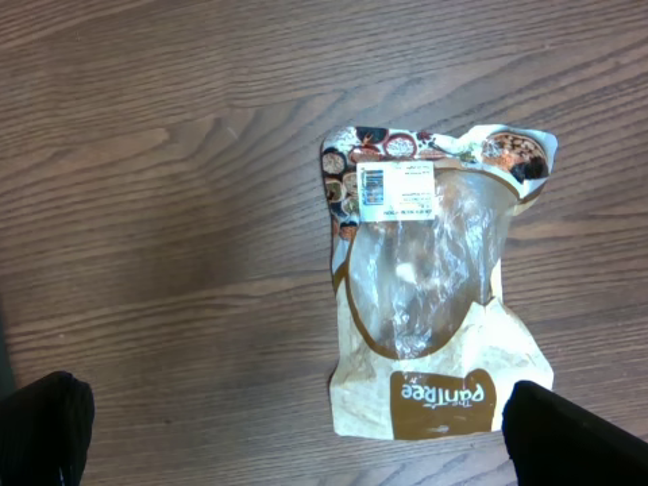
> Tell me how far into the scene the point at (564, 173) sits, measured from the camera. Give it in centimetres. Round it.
Estimated at 33 cm.
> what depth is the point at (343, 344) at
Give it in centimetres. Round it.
Maybe 33 cm.
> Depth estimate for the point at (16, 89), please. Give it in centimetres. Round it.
Around 30 cm.
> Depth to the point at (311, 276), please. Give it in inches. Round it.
Roughly 13 in.
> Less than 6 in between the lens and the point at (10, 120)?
nope
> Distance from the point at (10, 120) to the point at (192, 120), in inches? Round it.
Around 5 in, point to point.
